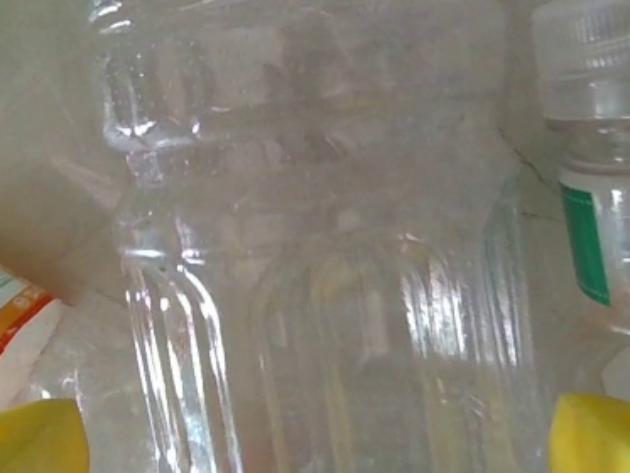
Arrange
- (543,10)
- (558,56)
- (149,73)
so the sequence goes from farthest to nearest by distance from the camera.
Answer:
(149,73) → (543,10) → (558,56)

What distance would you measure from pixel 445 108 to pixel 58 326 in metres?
0.109

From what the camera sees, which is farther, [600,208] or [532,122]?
[532,122]

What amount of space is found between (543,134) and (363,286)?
0.162 feet

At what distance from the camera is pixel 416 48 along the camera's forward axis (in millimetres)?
132

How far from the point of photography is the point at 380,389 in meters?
0.153

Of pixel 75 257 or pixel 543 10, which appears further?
pixel 75 257

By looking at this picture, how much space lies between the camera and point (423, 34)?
131 mm

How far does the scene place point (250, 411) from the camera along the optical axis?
15.9 centimetres

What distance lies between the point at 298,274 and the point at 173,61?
0.178 feet

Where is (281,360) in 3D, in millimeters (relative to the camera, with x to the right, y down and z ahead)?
(-8, 28, 155)

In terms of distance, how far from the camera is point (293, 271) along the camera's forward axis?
149mm

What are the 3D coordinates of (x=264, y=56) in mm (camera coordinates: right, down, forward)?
(-11, -38, 138)

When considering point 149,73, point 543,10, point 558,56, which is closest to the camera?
point 558,56

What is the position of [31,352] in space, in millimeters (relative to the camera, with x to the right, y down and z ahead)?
(-70, 28, 165)

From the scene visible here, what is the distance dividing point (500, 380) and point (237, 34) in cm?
9.5

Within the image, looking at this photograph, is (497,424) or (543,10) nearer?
(543,10)

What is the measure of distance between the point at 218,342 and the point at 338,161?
51 mm

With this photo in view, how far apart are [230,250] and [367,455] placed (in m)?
0.057

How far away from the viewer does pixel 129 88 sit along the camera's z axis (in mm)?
145

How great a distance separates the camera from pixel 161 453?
0.172 m

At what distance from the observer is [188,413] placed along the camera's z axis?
0.164m

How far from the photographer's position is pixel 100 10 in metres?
0.141
